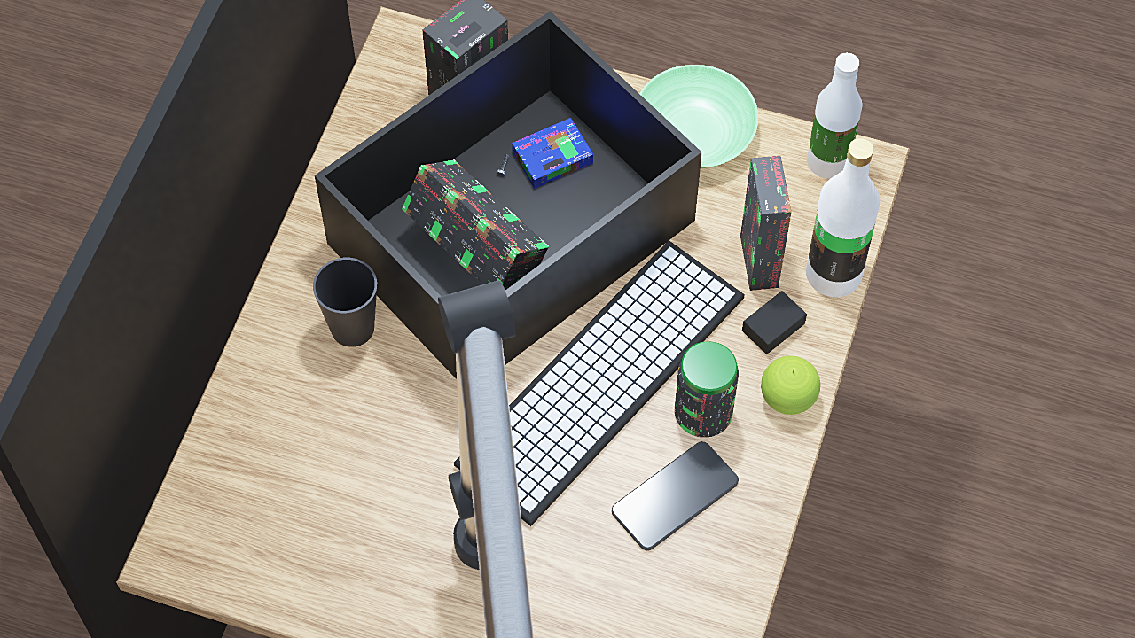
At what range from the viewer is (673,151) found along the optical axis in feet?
9.284

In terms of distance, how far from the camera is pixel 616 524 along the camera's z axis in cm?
271.7

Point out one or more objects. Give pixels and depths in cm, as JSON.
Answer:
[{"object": "box", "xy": [765, 222], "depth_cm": 273.0}, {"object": "phone", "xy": [675, 495], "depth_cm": 272.7}]

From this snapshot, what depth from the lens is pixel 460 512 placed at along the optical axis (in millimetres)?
2536

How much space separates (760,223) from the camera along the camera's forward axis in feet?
8.958

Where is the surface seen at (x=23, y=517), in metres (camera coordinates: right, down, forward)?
(-0.896, 0.328, 3.553)

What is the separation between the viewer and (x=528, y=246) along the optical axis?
9.100 ft

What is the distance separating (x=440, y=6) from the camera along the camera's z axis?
13.318 feet

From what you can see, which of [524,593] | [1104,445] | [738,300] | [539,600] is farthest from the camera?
[1104,445]

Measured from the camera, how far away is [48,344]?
240.9 cm

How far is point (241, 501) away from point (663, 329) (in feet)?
1.937

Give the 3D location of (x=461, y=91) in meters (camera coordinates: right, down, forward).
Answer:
(-0.141, -0.302, 2.861)

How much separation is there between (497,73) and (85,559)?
0.835 meters

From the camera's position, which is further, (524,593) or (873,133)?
(873,133)

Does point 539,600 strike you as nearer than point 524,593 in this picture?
No

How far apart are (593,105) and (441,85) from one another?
21.3 centimetres

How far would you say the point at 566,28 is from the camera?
9.449 feet

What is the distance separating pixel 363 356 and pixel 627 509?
409 millimetres
